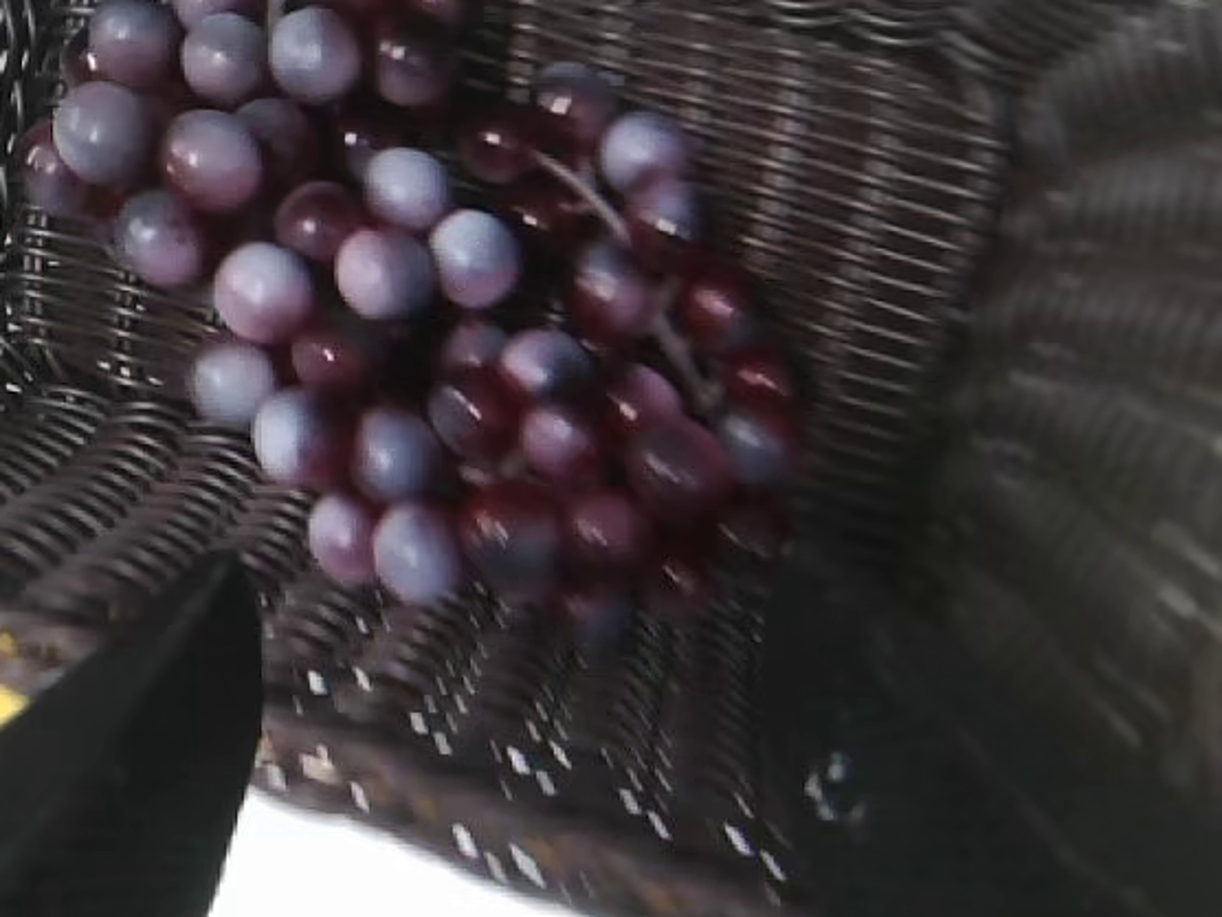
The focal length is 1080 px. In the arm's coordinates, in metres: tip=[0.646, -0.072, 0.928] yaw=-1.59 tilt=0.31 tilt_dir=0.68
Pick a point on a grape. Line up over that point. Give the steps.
Grape: pixel (471, 414)
Going straight down, the gripper lands at: (610, 431)
Gap right in the picture ≈ -0.030 m
Gap up in the picture ≈ 0.003 m
Picture right, in the arm's axes = (cos(yaw), sin(yaw)) = (cos(-1.59), sin(-1.59)) = (-0.019, -1.000)
Picture up, in the arm's axes = (-sin(yaw), cos(yaw)) = (1.000, -0.019)
Move = gap right × picture right + gap up × picture up = -0.030 × (-0.019, -1.000) + 0.003 × (1.000, -0.019) = (0.004, 0.030) m
Goal = tip + move = (0.646, -0.072) + (0.004, 0.030) = (0.650, -0.042) m
Length of the move = √(0.004² + 0.030²) = 0.030 m
Lined up before the move (within 0.02 m)? 0.030 ≥ 0.02, so no
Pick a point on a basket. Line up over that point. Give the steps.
Basket: pixel (541, 823)
Going straight down, the gripper lands at: (610, 431)
Gap right in the picture ≈ -0.004 m
Gap up in the picture ≈ -0.049 m
Picture right, in the arm's axes = (cos(yaw), sin(yaw)) = (cos(-1.59), sin(-1.59)) = (-0.019, -1.000)
Picture up, in the arm's axes = (-sin(yaw), cos(yaw)) = (1.000, -0.019)
Move = gap right × picture right + gap up × picture up = -0.004 × (-0.019, -1.000) + (-0.049) × (1.000, -0.019) = (-0.049, 0.005) m
Goal = tip + move = (0.646, -0.072) + (-0.049, 0.005) = (0.597, -0.067) m
Length of the move = √((-0.049)² + 0.005²) = 0.049 m
Lined up before the move (within 0.02 m)? 0.049 ≥ 0.02, so no
